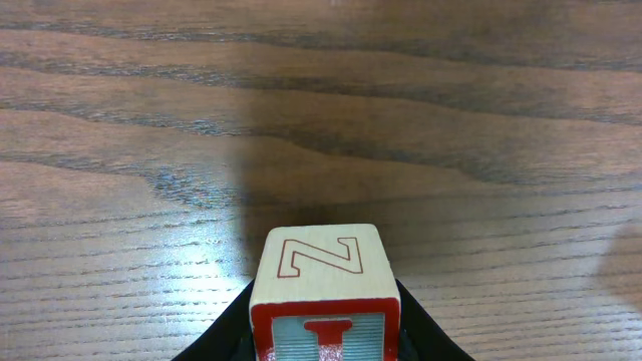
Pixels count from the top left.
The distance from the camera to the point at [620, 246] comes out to 10.5 cm.
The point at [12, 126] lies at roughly 9.0 cm from the camera.
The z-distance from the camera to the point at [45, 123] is 9.0 cm.
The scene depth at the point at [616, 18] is 9.0 cm.
